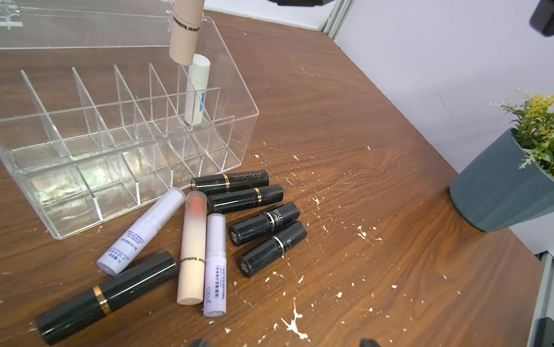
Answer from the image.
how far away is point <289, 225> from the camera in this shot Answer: Its depth is about 9.7 in.
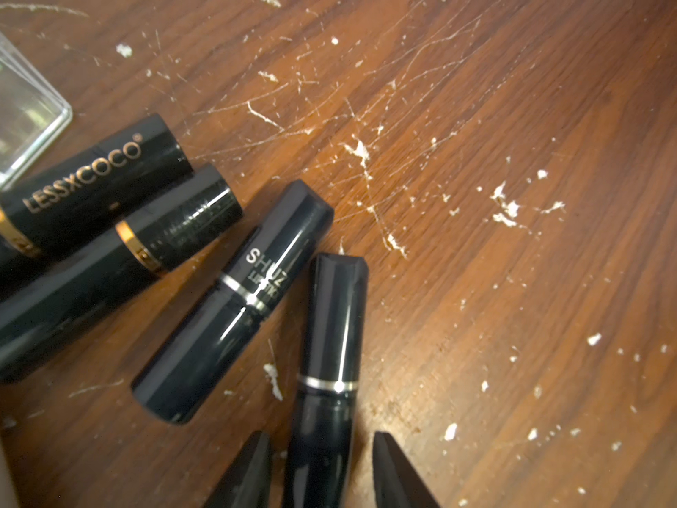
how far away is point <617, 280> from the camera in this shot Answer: Its depth is about 5.7 in.
